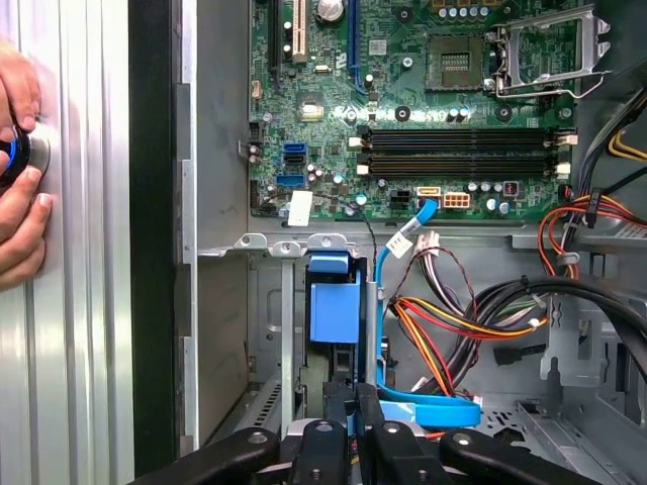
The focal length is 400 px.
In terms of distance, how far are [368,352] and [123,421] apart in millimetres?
297

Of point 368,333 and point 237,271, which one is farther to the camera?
point 237,271

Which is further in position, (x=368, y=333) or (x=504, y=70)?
(x=504, y=70)

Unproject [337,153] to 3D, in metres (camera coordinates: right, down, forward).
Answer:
(0.011, -0.074, 0.314)

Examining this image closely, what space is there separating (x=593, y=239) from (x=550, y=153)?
2.97 inches

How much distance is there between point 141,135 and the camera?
0.167 m

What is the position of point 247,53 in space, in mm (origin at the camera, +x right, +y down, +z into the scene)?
(-62, -158, 322)

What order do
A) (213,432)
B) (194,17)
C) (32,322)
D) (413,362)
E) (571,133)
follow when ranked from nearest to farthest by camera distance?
(194,17) < (213,432) < (571,133) < (413,362) < (32,322)

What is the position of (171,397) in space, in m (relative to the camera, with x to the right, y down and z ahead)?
(-0.065, 0.064, 0.171)

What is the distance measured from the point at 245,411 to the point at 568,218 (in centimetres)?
27.5

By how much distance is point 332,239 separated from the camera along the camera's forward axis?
175mm

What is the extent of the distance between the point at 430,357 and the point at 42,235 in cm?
35.4

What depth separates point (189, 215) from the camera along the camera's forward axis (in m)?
0.172

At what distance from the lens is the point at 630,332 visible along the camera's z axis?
213mm

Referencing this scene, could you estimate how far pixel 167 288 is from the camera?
0.169 m

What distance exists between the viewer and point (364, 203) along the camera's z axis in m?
0.308

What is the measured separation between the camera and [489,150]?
29.9 cm

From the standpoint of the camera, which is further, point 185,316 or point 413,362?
point 413,362

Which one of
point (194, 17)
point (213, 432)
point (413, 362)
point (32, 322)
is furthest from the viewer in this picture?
point (32, 322)

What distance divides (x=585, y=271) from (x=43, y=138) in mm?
474

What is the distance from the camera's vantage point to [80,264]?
14.32 inches

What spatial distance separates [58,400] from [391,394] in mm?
330

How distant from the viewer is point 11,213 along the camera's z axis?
0.335 m
